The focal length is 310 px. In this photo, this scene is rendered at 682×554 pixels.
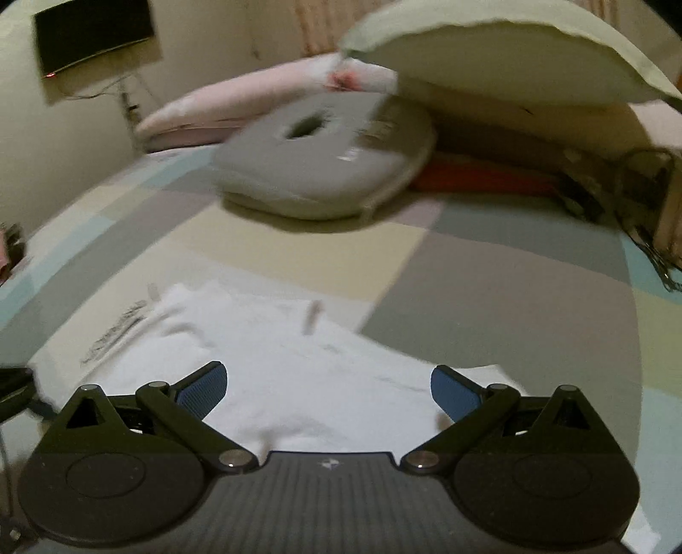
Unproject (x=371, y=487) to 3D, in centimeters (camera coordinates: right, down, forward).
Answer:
(0.7, 3.5, 4.9)

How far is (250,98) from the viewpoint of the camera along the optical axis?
62.8 cm

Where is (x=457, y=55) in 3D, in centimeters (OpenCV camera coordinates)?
(14.2, -26.3, 26.0)

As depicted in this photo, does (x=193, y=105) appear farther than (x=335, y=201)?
Yes

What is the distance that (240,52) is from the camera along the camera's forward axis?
1791 mm

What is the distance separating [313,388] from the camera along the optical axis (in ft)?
0.687

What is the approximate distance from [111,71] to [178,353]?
1880mm

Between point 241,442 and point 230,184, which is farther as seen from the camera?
point 230,184

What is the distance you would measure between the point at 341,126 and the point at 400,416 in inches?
15.28

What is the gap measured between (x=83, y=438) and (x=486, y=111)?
21.06 inches

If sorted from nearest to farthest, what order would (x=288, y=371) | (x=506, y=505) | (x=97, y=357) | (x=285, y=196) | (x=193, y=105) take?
(x=506, y=505), (x=288, y=371), (x=97, y=357), (x=285, y=196), (x=193, y=105)

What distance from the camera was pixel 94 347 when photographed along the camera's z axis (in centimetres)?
28.0

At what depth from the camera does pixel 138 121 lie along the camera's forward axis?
1.398 m

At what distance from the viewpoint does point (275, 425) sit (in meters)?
0.190

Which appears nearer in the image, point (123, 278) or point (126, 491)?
point (126, 491)

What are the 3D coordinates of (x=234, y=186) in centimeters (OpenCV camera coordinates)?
(-13.0, -14.2, 40.3)

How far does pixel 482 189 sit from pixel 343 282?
0.807 feet

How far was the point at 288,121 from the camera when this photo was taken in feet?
1.485

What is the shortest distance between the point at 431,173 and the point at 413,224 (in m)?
0.122

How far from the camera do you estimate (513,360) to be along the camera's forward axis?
199 mm

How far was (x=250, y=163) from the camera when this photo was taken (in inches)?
15.11

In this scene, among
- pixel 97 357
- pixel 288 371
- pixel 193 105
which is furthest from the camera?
pixel 193 105

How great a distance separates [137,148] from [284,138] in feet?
5.214
